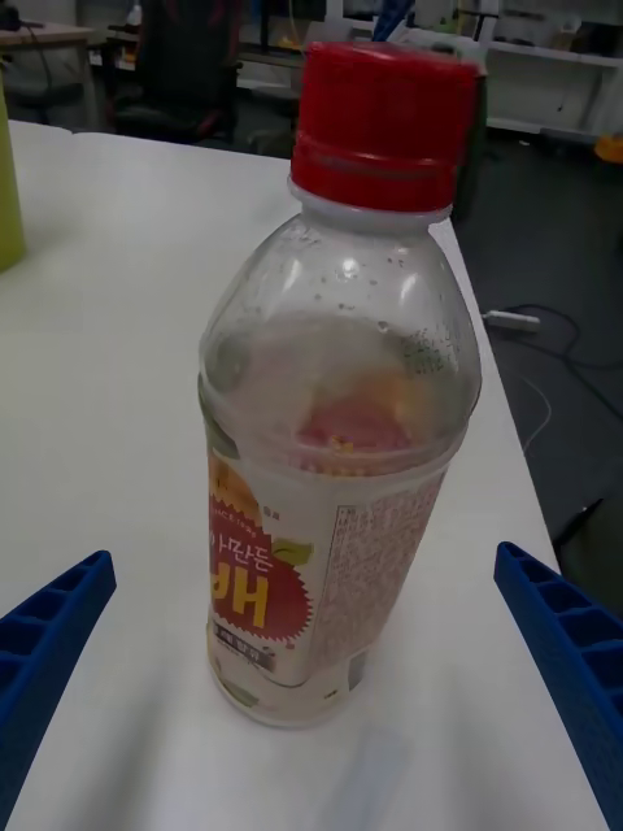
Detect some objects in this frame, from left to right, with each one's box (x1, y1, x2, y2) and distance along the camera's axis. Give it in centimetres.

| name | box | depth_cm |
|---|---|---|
| wooden desk | [0, 21, 100, 130] | 214.7 |
| black office chair | [109, 0, 240, 144] | 241.2 |
| plastic bottle with red cap | [199, 43, 480, 726] | 9.8 |
| white power strip | [482, 310, 541, 332] | 232.3 |
| white shelf | [489, 42, 623, 69] | 410.5 |

